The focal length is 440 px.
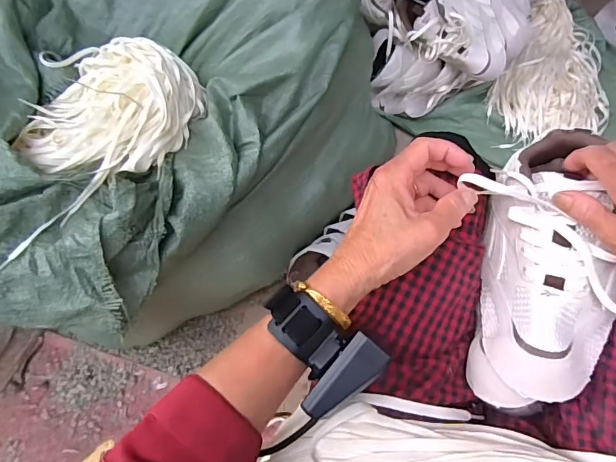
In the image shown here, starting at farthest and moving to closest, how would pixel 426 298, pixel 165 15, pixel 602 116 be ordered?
pixel 602 116 → pixel 165 15 → pixel 426 298

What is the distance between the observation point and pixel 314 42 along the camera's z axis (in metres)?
0.650

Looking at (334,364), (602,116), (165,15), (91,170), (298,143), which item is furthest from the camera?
(602,116)

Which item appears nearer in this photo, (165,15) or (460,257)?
(460,257)

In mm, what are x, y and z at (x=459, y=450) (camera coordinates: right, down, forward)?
(112, 158, 325)

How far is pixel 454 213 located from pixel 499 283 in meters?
0.096

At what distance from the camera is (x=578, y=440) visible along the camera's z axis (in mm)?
339

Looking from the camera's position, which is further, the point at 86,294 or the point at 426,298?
the point at 86,294

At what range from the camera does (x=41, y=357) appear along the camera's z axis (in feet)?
2.785

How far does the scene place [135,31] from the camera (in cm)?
79.4

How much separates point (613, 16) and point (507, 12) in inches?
21.86

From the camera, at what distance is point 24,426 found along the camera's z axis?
0.790m

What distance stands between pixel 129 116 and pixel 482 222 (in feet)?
1.616

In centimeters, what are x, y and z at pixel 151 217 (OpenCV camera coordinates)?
(-19.5, -2.0, 59.6)

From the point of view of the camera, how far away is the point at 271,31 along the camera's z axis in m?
0.682

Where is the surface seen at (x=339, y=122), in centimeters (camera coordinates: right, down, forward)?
(5.8, -19.4, 76.0)

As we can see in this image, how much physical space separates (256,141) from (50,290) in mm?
303

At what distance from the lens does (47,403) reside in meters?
0.806

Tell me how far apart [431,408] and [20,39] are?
2.564 ft

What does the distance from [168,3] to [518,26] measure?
656mm

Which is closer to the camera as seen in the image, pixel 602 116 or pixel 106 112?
pixel 106 112

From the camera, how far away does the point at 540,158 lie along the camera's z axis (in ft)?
1.227

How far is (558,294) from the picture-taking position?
1.090 feet
